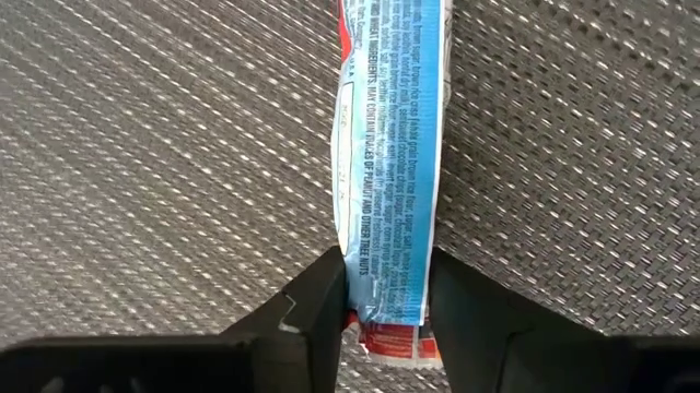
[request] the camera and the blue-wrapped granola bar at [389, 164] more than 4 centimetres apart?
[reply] yep
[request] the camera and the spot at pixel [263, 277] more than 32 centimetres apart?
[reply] nope
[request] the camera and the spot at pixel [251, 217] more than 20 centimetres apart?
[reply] nope
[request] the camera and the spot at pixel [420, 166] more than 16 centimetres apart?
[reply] nope
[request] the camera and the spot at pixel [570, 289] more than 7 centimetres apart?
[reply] yep
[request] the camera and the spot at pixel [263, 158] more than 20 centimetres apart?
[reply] nope
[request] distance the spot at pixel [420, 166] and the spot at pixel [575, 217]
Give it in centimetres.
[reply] 5.6
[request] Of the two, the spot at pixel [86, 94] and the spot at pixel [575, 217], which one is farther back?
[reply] spot at pixel [86, 94]
